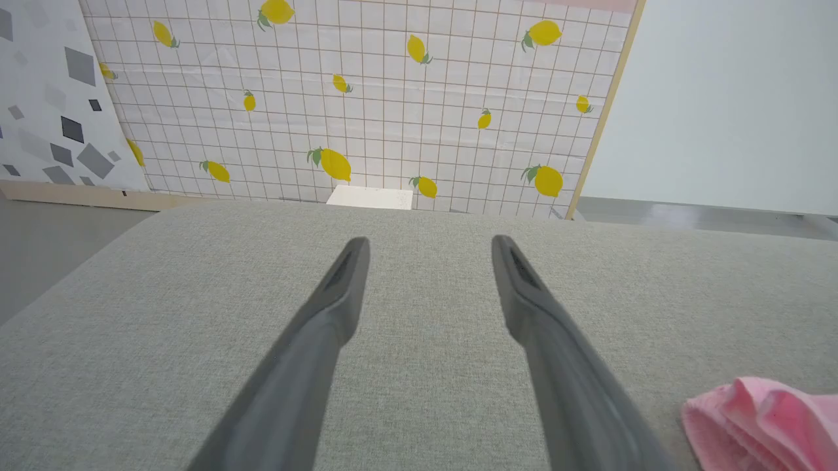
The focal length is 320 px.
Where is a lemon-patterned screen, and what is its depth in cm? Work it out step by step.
Pixel: (393, 98)
Opposite edges: (116, 109), (607, 109)
Size in the image = 607 - 116 = 491 px
True size ≈ 124.5 cm
Depth = focal length × true size / size in the image = 320 × 124.5 / 491 = 81.1 cm
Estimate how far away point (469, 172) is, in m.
0.866
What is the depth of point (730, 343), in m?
0.232
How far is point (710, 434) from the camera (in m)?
0.168
